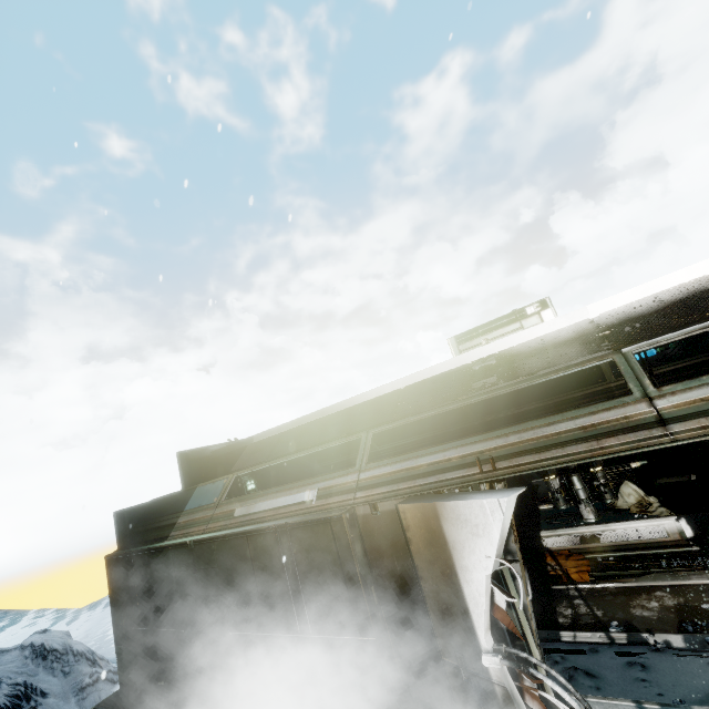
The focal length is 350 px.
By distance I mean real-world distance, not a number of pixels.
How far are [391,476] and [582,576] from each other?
18.0 ft

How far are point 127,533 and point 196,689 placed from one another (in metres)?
4.05

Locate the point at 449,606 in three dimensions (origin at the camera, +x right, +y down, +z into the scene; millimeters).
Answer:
(961, 2558, 3598)

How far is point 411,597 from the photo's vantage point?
4.32 m

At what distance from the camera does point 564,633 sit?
5.85 meters

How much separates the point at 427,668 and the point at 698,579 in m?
5.47

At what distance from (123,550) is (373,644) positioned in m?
6.85

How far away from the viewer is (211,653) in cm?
603

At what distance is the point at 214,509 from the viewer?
7098 millimetres

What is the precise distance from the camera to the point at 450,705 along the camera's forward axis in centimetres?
401

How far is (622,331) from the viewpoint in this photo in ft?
16.5

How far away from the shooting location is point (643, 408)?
3.47 m

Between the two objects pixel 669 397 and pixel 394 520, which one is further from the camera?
pixel 394 520

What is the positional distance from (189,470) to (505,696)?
9632 millimetres

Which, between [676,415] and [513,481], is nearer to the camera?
[676,415]

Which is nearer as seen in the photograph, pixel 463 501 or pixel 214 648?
pixel 463 501

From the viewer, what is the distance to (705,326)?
3.67 m

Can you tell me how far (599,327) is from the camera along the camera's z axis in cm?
541

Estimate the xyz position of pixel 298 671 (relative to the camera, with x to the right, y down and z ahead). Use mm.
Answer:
(-784, 4449, 4969)

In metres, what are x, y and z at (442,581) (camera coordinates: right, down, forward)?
(0.90, 2.33, 3.64)

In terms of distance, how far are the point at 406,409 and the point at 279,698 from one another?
4.72 meters

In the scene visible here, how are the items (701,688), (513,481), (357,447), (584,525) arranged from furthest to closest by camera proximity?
(357,447) > (513,481) > (584,525) > (701,688)

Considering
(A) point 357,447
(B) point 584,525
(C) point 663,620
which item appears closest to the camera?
(C) point 663,620
